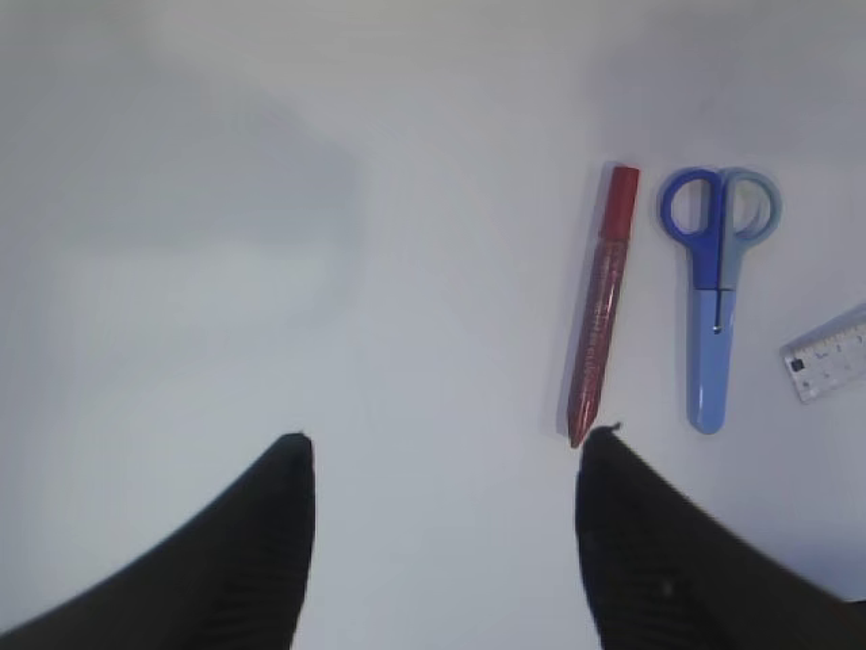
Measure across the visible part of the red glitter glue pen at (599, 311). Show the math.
Real size ≈ 13.0 cm
Opposite edges: (575, 447), (626, 166)
Size in pixels = √((626 - 575)² + (447 - 166)²) = 286 px
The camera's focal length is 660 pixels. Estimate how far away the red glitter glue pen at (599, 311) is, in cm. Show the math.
Depth = focal length × real size / size in pixels = 660 × 13.0 / 286 = 30.0 cm
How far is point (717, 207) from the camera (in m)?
0.308
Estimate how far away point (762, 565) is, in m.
0.077
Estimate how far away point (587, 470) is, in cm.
10.9
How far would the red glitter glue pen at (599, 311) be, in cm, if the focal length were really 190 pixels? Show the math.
Depth = focal length × real size / size in pixels = 190 × 13.0 / 286 = 8.6 cm
